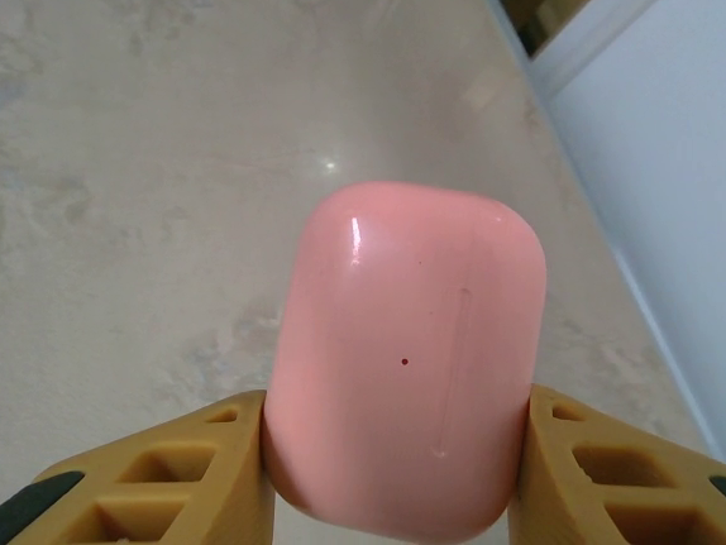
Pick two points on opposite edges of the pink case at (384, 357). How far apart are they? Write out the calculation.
True span: about 4.2 cm
Endpoints: (279, 341), (530, 381)
Span in pixels = sqrt((530 - 279)^2 + (381 - 341)^2) = 254 px
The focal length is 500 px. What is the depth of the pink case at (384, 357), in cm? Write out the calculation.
Distance from the camera = focal length * true span / span in pixels = 500 * 4.2 / 254 = 8.3 cm
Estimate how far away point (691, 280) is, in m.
0.537
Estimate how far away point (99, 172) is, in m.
0.305
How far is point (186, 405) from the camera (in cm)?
27.1
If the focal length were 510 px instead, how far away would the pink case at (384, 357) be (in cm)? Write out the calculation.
Distance from the camera = focal length * true span / span in pixels = 510 * 4.2 / 254 = 8.4 cm
